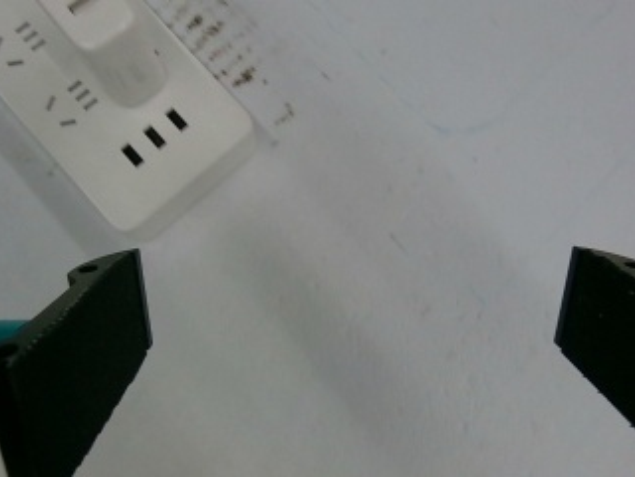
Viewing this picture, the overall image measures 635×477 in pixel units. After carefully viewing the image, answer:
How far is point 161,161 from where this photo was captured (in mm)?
209

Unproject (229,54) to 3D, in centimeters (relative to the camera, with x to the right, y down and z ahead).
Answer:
(-5.2, -10.8, 25.2)

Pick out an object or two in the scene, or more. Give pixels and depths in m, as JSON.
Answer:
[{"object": "adapter", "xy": [118, 40], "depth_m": 0.213}]

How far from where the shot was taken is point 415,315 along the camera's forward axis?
0.777 ft

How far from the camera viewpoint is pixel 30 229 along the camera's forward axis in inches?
8.88

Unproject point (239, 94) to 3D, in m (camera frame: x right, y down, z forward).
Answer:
(-0.046, -0.083, 0.248)

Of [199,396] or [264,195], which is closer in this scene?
[199,396]

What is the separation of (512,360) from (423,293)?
0.199 feet

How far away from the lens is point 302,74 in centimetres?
25.4

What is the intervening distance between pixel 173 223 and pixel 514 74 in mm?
223

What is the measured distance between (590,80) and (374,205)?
0.16 metres

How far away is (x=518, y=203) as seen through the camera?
0.831 feet

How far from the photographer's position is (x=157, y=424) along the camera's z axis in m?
0.22

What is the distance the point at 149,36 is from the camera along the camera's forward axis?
216 millimetres

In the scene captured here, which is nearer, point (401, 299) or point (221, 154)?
point (221, 154)

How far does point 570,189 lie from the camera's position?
258 mm

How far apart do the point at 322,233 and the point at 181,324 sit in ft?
0.29
